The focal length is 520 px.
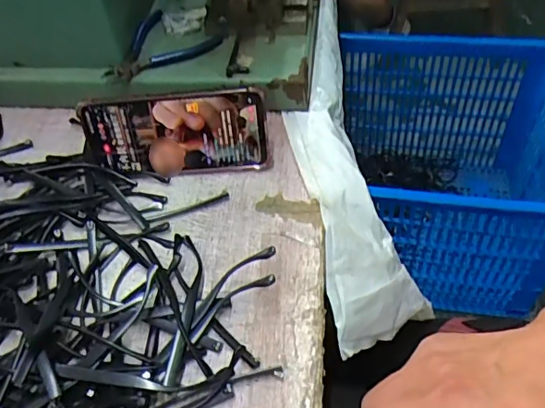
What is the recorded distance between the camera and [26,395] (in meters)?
0.36

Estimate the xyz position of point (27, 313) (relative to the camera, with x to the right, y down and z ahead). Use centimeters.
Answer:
(-18.3, 8.1, 38.5)

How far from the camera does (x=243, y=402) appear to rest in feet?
1.17

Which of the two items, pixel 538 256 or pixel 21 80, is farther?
pixel 538 256

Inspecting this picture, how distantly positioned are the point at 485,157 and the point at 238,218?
1.15 meters

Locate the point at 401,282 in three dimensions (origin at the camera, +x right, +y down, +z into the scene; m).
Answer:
(0.121, 0.073, 0.487)

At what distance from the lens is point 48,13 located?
510mm

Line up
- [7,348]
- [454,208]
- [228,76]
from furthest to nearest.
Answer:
[454,208] > [228,76] > [7,348]

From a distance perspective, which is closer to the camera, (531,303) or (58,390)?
(58,390)

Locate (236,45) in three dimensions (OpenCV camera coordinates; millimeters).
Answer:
(-38, -167, 544)

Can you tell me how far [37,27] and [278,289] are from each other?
0.36 meters

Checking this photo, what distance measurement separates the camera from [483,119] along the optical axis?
1.33 meters

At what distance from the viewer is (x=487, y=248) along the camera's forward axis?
3.233 feet

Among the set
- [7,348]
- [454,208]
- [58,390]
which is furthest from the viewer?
[454,208]

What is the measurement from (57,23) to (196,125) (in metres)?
0.19

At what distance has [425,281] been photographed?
1.10m

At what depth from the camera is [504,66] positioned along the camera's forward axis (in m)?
1.16

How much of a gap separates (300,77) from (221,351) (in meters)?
0.28

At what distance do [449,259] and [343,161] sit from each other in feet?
2.07

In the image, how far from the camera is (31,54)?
54.8 centimetres

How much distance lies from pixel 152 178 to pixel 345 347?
0.759 feet

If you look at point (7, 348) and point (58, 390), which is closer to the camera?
point (58, 390)

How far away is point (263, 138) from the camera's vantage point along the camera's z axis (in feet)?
1.55
